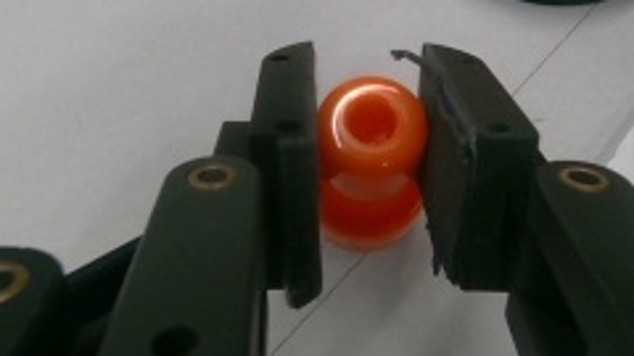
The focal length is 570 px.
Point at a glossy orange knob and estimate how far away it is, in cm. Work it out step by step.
Location: (371, 122)
Edge pixels: (372, 77), (372, 249)
Apparent span = 249 − 77 = 172 px
Physical span ≈ 3.3 cm
Depth = focal length × physical span ÷ apparent span = 570 × 3.3 ÷ 172 = 10.9 cm
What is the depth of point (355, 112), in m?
0.104
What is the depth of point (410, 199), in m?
0.109
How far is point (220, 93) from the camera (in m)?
0.138
